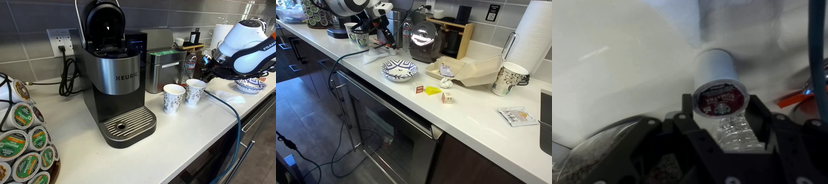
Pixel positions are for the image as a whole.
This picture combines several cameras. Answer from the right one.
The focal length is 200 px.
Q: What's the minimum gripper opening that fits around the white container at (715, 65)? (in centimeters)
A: 3.9
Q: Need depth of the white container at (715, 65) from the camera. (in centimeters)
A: 16.5
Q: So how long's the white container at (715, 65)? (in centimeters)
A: 6.3
